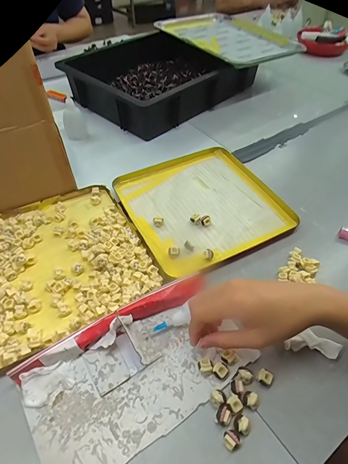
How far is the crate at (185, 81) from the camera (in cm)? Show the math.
Opposite edges: (96, 113), (257, 66)
Actual span ≈ 41.8 cm
Apparent span = √((257 - 96)² + (113 - 66)²) = 168 px
Focal length ≈ 300 px
Depth = focal length × actual span / apparent span = 300 × 41.8 / 168 = 74.6 cm
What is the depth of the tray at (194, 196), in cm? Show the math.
Opposite edges: (112, 183), (298, 223)
Actual span ≈ 32.6 cm
Apparent span = √((298 - 112)² + (223 - 183)²) = 190 px
Depth = focal length × actual span / apparent span = 300 × 32.6 / 190 = 51.5 cm
